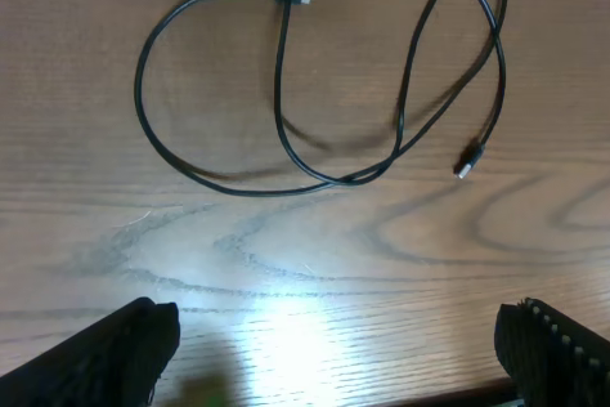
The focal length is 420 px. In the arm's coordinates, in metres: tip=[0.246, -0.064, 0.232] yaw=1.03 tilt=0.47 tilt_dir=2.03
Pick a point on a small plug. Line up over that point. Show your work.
Small plug: pixel (470, 156)
Going straight down, the gripper lands at: (256, 197)
Gap right in the picture ≈ 0.186 m
Gap up in the picture ≈ 0.034 m
Picture right, in the arm's axes = (cos(yaw), sin(yaw)) = (cos(1.03), sin(1.03)) = (0.515, 0.857)
Picture up, in the arm's axes = (-sin(yaw), cos(yaw)) = (-0.857, 0.515)
Move = gap right × picture right + gap up × picture up = 0.186 × (0.515, 0.857) + 0.034 × (-0.857, 0.515) = (0.067, 0.177) m
Target = tip + move = (0.246, -0.064) + (0.067, 0.177) = (0.313, 0.113) m
Distance to move = √(0.067² + 0.177²) = 0.189 m
Lined up to begin with (within 0.02 m)? 0.189 ≥ 0.02, so no
